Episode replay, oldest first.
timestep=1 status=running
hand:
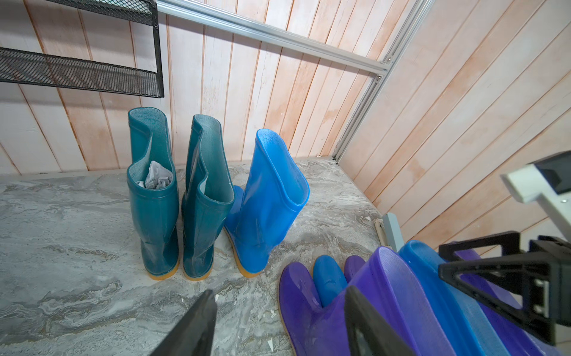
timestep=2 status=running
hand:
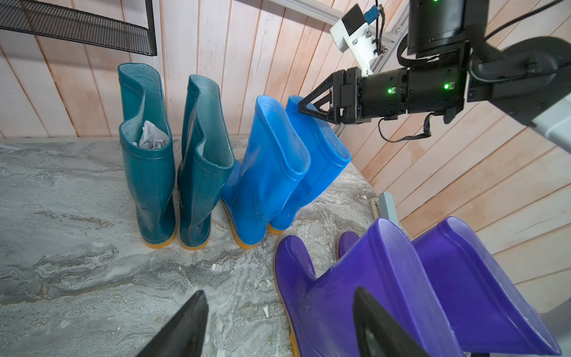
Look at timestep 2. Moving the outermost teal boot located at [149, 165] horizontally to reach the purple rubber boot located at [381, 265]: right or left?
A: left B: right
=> B: right
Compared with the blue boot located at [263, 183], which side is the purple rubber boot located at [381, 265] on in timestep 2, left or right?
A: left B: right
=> B: right
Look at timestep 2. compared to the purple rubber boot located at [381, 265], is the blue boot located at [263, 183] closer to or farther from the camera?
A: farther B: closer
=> A: farther
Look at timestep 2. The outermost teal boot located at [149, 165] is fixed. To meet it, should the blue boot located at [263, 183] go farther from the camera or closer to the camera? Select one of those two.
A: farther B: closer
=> B: closer
